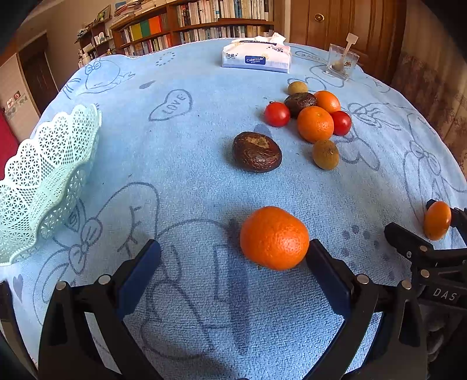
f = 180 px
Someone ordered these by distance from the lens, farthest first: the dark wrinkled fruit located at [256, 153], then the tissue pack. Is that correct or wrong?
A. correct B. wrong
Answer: B
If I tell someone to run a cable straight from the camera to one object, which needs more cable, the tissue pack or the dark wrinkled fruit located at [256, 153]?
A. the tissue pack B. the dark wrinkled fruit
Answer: A
